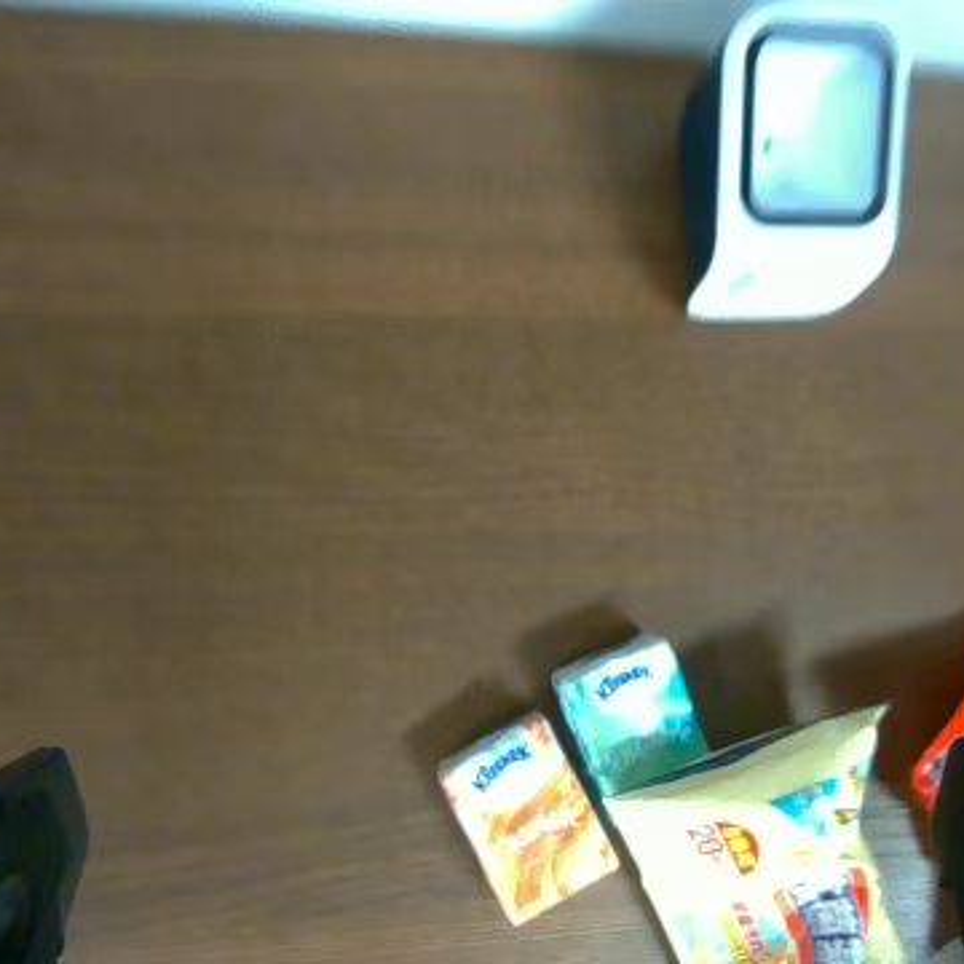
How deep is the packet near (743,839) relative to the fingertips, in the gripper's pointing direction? Approx. 19.5 centimetres.
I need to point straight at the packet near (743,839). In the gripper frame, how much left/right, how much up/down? Right 9.7 centimetres, down 22.7 centimetres.
